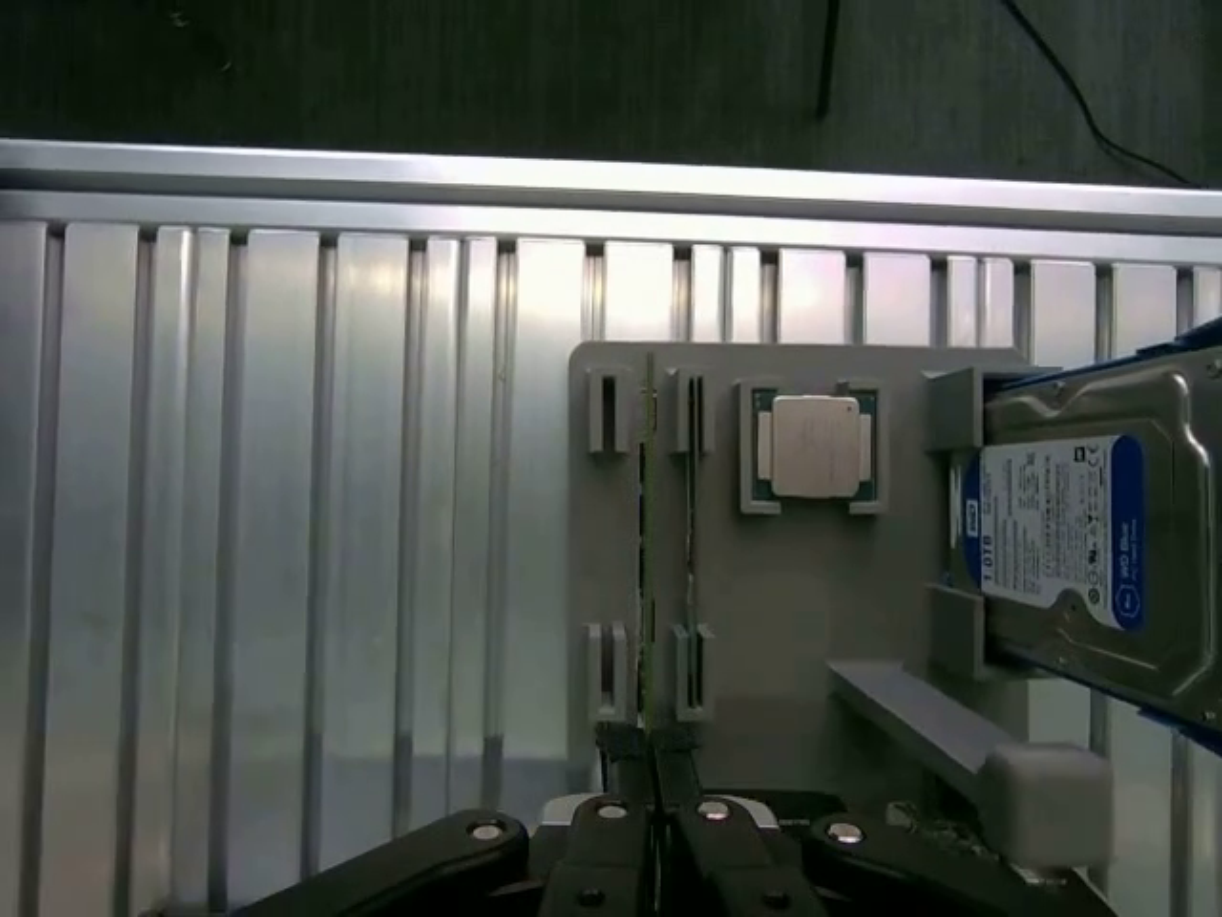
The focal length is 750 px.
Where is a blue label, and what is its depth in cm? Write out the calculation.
Location: (1127, 449)
Edges: (1127, 436), (1127, 629)
Size in the image = 629 - 436 = 193 px
True size ≈ 5.8 cm
Depth = focal length × true size / size in the image = 750 × 5.8 / 193 = 22.5 cm
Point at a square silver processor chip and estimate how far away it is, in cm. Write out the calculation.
Location: (816, 428)
Edges: (817, 396), (817, 497)
Size in the image = 497 - 396 = 101 px
True size ≈ 4.3 cm
Depth = focal length × true size / size in the image = 750 × 4.3 / 101 = 31.9 cm
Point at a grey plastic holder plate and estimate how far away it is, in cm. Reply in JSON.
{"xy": [804, 587], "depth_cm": 33.0}
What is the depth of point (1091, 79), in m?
1.272
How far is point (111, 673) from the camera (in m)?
0.326
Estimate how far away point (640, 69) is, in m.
1.213
